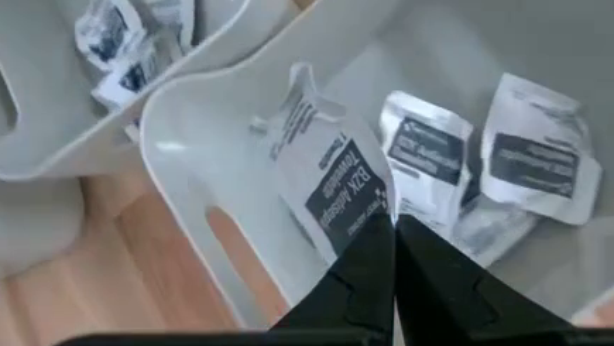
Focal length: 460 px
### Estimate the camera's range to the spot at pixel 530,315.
0.058 meters.

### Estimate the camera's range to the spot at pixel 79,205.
0.271 meters.

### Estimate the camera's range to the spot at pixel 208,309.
0.244 meters.

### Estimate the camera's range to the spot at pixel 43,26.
0.279 meters.

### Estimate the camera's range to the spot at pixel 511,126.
0.183 meters.

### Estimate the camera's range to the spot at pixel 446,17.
0.207 meters.

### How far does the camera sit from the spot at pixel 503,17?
0.198 meters.

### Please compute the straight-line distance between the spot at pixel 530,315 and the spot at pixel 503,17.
0.177 meters.

